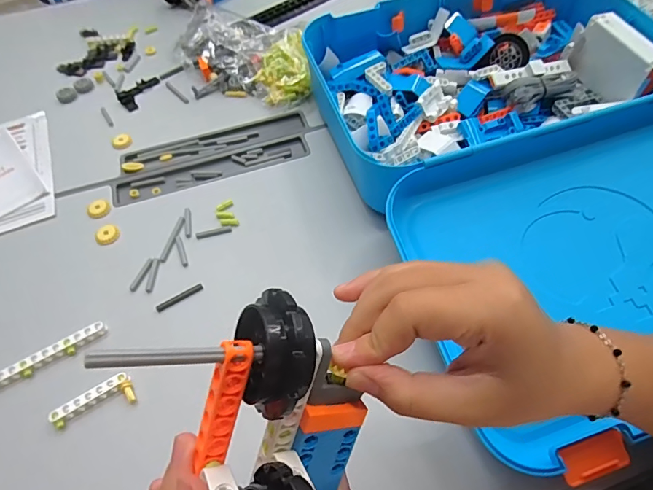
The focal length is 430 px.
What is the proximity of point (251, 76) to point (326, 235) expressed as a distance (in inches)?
10.89

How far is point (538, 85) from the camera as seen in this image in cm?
52.1

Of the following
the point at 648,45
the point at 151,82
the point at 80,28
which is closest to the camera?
the point at 648,45

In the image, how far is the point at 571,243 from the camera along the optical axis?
1.347 feet

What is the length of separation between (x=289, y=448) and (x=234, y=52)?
580 mm

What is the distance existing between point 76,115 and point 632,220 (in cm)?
69.9

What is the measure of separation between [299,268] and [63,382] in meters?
0.249

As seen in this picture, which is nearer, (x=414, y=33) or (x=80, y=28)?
(x=414, y=33)

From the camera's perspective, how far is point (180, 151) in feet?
1.930

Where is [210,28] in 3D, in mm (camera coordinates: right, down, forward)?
(-157, -296, 642)

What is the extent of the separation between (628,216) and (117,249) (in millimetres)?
542

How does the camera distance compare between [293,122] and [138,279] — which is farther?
[293,122]

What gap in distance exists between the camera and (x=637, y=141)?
0.440 metres

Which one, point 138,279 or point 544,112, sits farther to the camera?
point 544,112

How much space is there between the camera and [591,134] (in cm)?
43.6

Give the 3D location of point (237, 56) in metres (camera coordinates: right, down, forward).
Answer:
(-0.117, -0.254, 0.626)

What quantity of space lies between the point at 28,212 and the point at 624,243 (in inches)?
25.62

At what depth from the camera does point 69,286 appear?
476 millimetres

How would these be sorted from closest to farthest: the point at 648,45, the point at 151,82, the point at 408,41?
the point at 648,45 < the point at 408,41 < the point at 151,82

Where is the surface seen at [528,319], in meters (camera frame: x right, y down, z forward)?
(0.080, 0.030, 0.164)

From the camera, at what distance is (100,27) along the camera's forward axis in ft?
2.498

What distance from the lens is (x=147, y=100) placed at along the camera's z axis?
25.44 inches

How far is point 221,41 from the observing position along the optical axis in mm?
642
